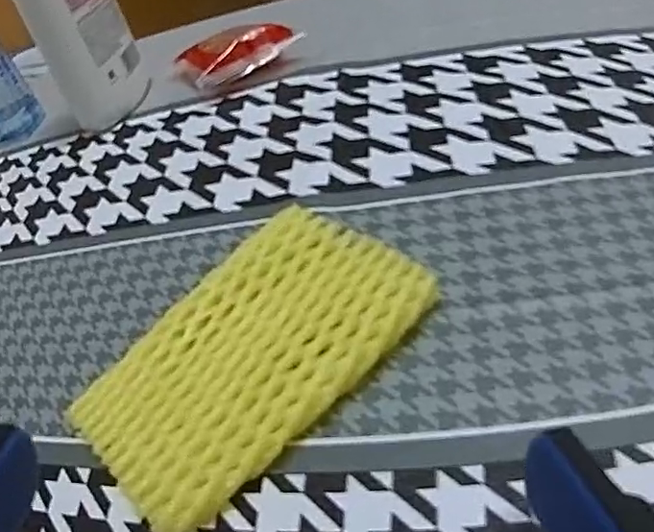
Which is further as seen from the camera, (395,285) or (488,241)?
(488,241)

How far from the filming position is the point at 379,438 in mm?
161

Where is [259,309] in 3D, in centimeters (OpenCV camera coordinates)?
(-2.1, 1.4, 18.7)

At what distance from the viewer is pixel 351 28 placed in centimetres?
37.5

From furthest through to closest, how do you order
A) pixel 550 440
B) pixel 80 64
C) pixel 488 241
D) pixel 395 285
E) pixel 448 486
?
pixel 80 64 → pixel 488 241 → pixel 395 285 → pixel 448 486 → pixel 550 440

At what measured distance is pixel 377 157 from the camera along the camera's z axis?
0.259 meters

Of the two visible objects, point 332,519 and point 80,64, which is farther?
point 80,64

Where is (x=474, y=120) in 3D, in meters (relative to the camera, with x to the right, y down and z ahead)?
(0.069, -0.067, 0.262)

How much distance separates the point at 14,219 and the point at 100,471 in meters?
0.197

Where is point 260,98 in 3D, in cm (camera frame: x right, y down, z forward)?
(-3.7, -9.6, 32.7)

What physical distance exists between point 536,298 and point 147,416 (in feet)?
0.418

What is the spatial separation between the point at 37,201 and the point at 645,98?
0.334 meters

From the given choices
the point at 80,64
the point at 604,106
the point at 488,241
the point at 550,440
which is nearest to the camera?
the point at 550,440

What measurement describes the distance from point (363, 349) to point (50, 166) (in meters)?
0.271

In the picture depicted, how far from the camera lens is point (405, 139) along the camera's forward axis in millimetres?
262

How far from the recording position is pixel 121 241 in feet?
0.858

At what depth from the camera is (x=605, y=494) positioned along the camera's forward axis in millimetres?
85

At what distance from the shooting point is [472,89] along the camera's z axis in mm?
282

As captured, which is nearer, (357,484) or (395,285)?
(357,484)

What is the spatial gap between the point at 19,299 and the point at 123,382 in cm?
10.9

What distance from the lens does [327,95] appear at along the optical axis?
1.018 ft

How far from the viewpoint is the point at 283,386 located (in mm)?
168

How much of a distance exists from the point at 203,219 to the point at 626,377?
18.4 centimetres
